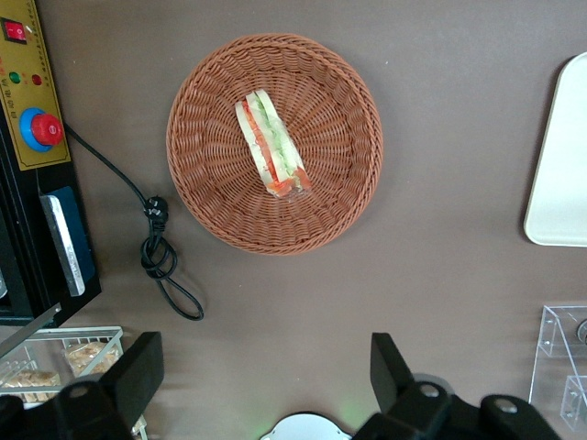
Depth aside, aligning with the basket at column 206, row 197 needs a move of 118 millimetres to the left and 31 millimetres up.
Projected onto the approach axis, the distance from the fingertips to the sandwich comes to 295 millimetres.
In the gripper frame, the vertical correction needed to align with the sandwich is 103 millimetres up.
